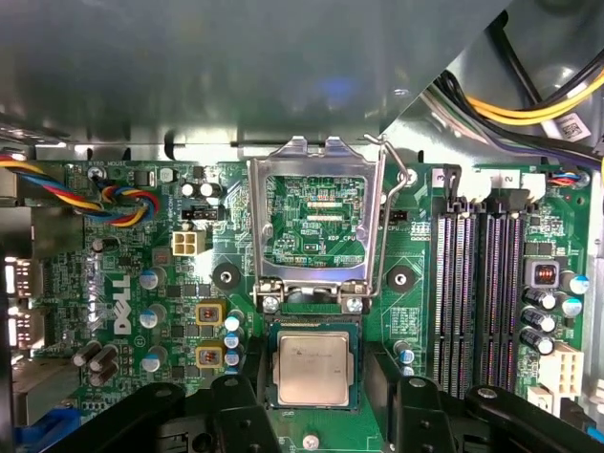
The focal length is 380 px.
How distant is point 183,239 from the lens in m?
0.155

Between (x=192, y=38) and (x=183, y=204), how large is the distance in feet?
0.346

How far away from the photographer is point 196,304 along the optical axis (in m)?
0.164

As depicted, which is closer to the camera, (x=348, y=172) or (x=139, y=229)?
(x=348, y=172)

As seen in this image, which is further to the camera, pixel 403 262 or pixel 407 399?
pixel 403 262

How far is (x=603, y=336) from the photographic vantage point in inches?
6.68

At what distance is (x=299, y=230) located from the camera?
16.2 centimetres

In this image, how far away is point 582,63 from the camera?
0.165 meters

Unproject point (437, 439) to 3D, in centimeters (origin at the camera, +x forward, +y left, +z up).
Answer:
(7.9, -2.9, -4.5)

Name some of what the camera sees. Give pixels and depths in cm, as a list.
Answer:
- green motherboard [140, 285]: 15.5 cm
- cpu [312, 367]: 15.9 cm

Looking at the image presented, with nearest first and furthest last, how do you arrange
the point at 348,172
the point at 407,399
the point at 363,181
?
the point at 407,399 → the point at 348,172 → the point at 363,181

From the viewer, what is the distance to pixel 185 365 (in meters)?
0.166

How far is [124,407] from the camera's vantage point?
94 millimetres

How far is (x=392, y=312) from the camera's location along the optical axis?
163 millimetres

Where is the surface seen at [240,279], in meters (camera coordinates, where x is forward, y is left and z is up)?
(0.164, 0.027, -0.023)

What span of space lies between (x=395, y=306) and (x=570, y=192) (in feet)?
0.291

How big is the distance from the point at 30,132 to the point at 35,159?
3.1 cm
